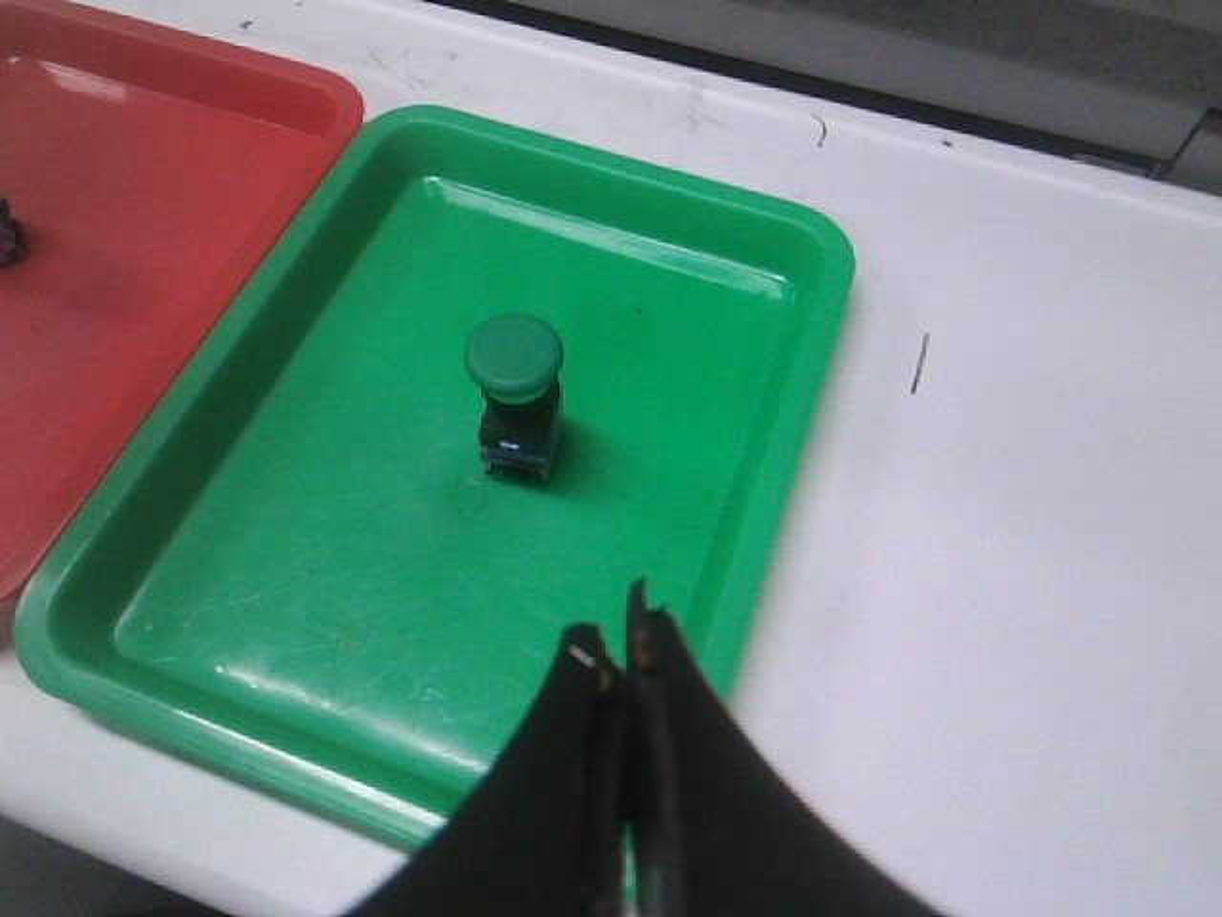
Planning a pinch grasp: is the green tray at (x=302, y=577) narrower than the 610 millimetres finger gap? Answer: Yes.
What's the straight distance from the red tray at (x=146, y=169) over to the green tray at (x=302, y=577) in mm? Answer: 258
